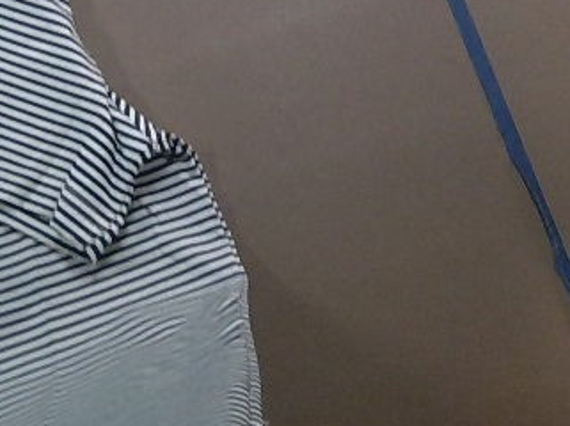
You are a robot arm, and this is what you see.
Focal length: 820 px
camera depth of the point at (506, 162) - 47.7 centimetres
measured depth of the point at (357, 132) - 47.9 centimetres
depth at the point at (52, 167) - 46.0 centimetres
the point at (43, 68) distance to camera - 46.8 centimetres
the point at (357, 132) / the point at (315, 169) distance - 3.3 centimetres
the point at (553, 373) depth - 45.6 centimetres
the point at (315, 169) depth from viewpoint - 47.5 centimetres
